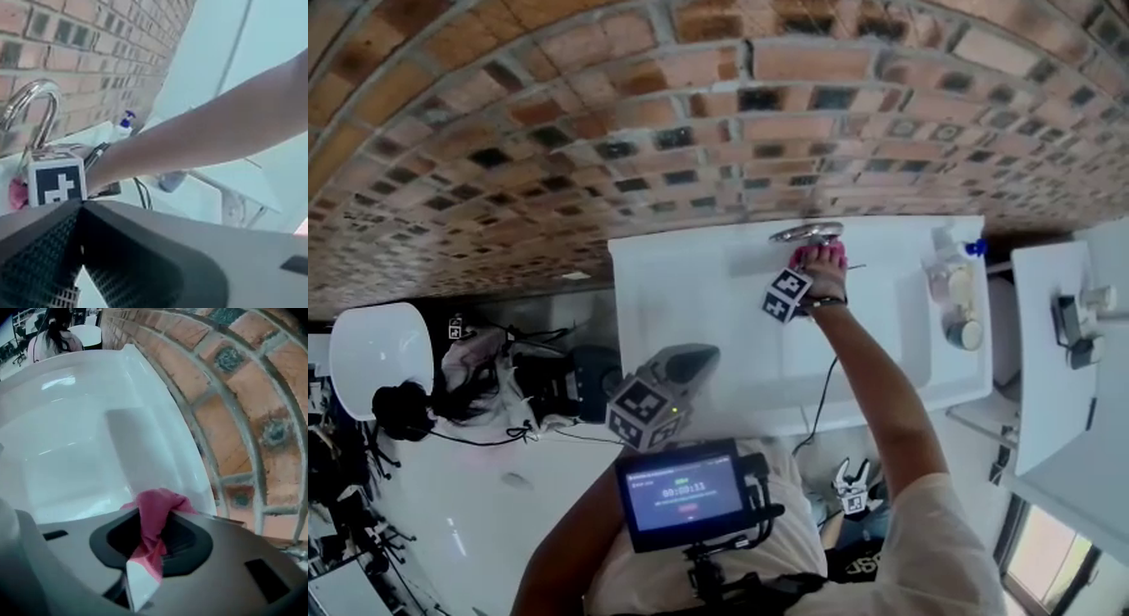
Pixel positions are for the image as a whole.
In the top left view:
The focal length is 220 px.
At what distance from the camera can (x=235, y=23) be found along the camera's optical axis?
141.4 centimetres

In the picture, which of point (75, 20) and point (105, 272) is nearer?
point (105, 272)

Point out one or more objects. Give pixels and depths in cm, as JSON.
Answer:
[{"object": "curved faucet", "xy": [53, 95], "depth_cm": 33.4}, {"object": "cloth", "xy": [17, 190], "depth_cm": 35.3}]

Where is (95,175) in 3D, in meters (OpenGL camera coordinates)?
(-0.077, -0.031, -0.300)

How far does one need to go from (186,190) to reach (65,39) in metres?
0.619

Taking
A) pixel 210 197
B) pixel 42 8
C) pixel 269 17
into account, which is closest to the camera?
pixel 42 8

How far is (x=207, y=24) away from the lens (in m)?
1.449

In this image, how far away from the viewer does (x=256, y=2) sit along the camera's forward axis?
1.334 meters

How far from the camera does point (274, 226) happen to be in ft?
5.717

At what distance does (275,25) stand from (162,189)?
4.553 feet

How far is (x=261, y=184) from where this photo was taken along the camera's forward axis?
1.404m

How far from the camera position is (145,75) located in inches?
43.35

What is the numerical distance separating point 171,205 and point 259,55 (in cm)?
128.0

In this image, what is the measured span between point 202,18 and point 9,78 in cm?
152.3

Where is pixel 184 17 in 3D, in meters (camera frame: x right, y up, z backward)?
(0.243, 0.856, -1.306)

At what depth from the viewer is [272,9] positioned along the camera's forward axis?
4.393ft

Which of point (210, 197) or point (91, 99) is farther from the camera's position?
point (210, 197)

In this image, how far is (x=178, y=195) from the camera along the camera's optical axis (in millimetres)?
774
